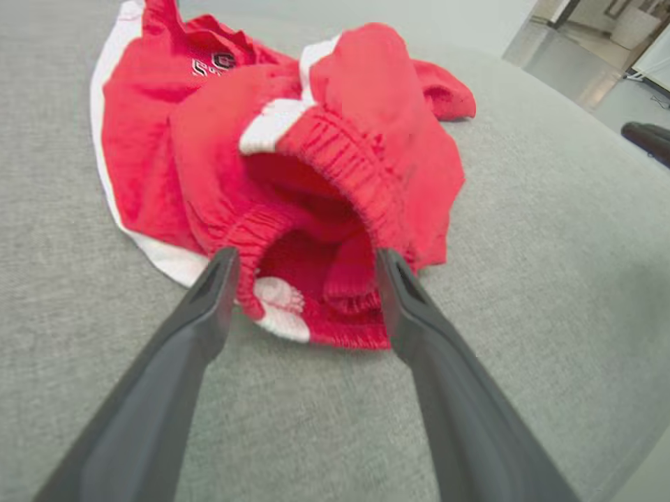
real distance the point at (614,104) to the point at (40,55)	323.9 cm
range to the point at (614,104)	246.3 cm
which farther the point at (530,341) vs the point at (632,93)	the point at (632,93)
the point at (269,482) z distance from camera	11.1 cm
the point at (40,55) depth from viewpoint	17.9 cm
